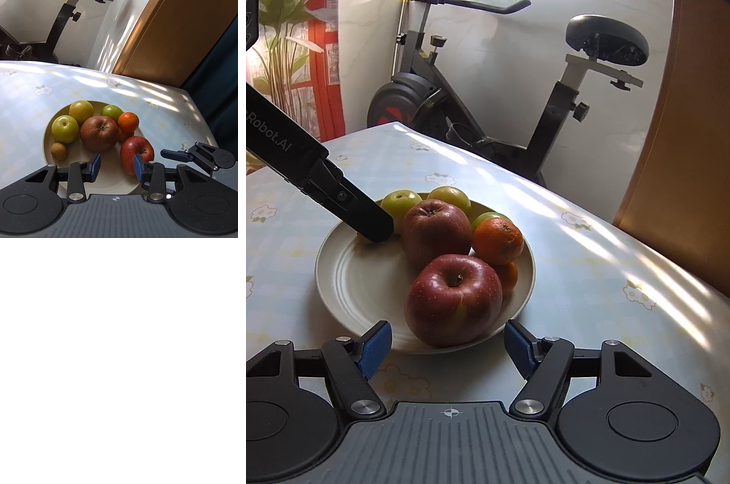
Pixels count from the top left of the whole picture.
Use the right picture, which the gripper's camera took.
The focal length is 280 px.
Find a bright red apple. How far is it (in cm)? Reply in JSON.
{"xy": [455, 303], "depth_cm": 16.8}
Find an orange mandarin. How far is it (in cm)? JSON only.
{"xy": [498, 240], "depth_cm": 20.9}
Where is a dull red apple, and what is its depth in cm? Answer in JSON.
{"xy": [436, 229], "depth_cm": 22.1}
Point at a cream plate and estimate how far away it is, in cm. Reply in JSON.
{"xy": [342, 276], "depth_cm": 24.6}
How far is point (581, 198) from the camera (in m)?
1.003
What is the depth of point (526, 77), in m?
0.864
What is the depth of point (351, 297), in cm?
23.3
